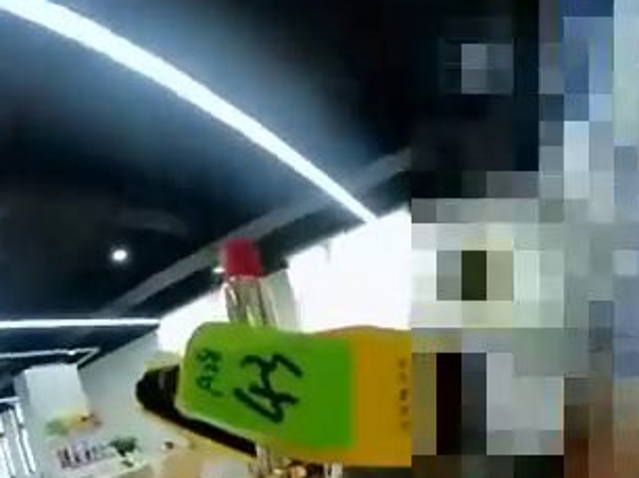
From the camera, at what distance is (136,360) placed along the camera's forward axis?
243.91 inches

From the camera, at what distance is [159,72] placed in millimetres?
1979

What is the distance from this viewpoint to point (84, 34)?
1549 mm

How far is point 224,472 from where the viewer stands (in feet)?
2.659
